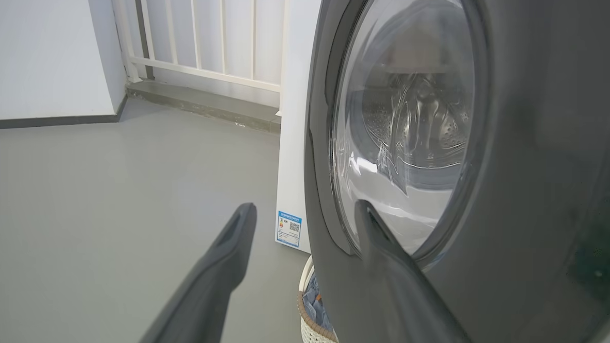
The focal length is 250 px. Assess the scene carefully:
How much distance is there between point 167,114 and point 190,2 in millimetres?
576

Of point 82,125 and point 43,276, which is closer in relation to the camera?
point 43,276

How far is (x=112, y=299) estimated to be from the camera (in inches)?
19.99

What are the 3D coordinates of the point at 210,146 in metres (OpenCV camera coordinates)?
(-0.424, -0.110, 1.130)

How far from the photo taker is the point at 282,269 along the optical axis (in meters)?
0.628

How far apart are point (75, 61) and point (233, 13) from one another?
0.715m

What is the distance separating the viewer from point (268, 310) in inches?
21.06

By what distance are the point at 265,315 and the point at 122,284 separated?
1.025 ft

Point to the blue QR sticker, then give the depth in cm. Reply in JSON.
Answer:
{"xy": [288, 228], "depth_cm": 63.8}

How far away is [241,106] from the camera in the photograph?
1.357 m

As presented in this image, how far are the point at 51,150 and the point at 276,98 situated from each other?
0.972 m

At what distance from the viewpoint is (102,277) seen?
0.547m

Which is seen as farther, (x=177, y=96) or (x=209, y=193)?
(x=177, y=96)

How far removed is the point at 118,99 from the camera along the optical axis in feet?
4.101

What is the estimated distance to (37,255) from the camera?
22.70 inches

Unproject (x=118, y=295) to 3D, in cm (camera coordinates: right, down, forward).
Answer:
(-38.0, 25.4, 51.7)

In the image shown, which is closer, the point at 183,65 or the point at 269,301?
the point at 269,301

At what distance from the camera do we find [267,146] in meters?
1.202
